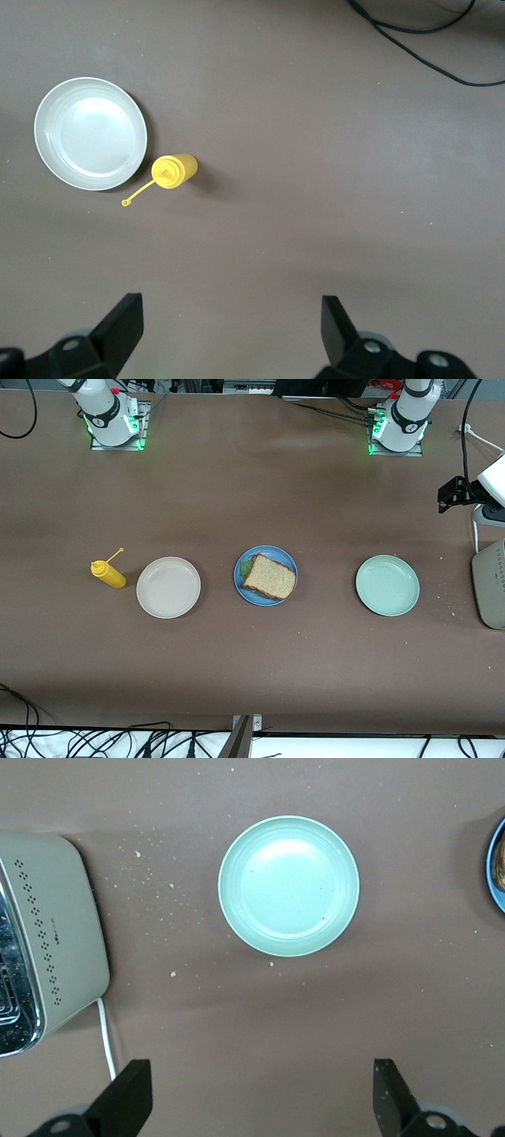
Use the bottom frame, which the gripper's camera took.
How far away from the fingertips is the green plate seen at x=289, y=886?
40.0 cm
